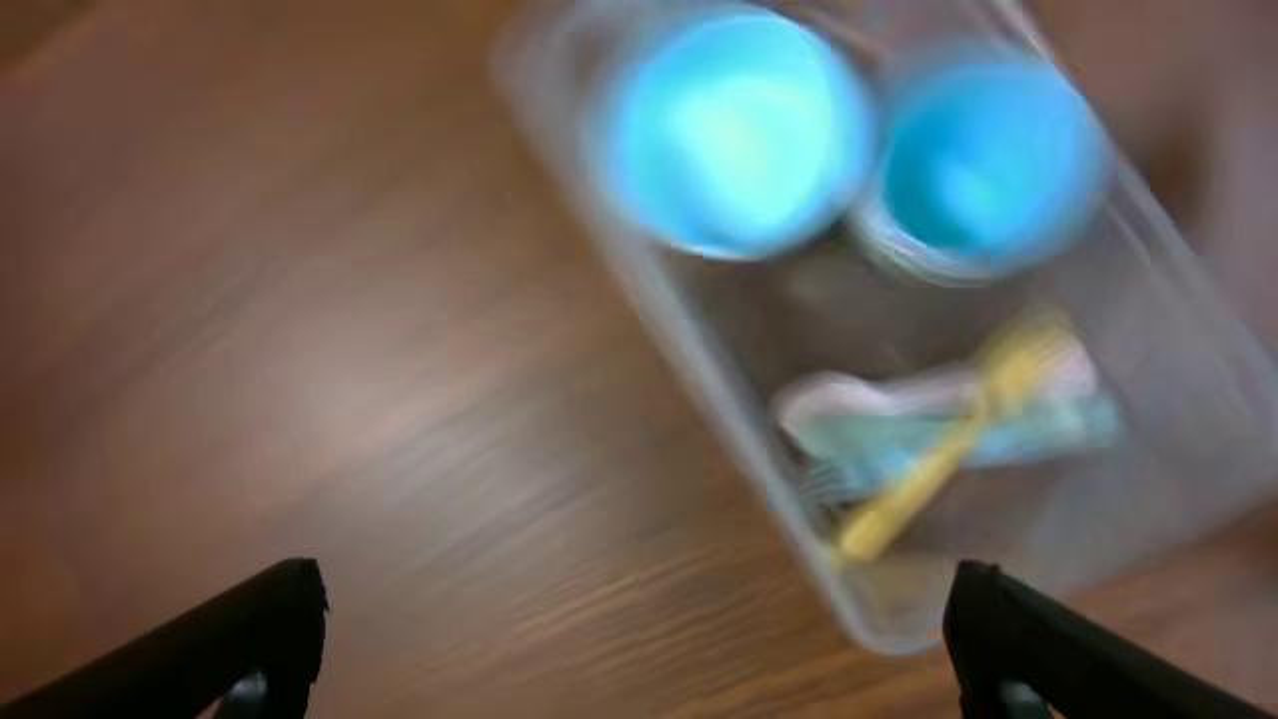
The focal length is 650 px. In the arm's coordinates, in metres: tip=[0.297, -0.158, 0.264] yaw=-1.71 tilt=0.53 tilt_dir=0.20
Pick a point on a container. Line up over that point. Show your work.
Container: at (755, 322)
Going straight down, the gripper lands at: (731, 439)
Gap right in the picture ≈ 0.014 m
Gap up in the picture ≈ 0.066 m
Picture right, in the arm's axes = (cos(yaw), sin(yaw)) = (cos(-1.71), sin(-1.71)) = (-0.139, -0.990)
Picture up, in the arm's axes = (-sin(yaw), cos(yaw)) = (0.990, -0.139)
Move = gap right × picture right + gap up × picture up = 0.014 × (-0.139, -0.990) + 0.066 × (0.990, -0.139) = (0.063, -0.023) m
New position = tip + move = (0.297, -0.158) + (0.063, -0.023) = (0.360, -0.181) m
Length of the move = √(0.063² + (-0.023)²) = 0.067 m
Lined up before moving (within 0.02 m)? 0.067 ≥ 0.02, so no
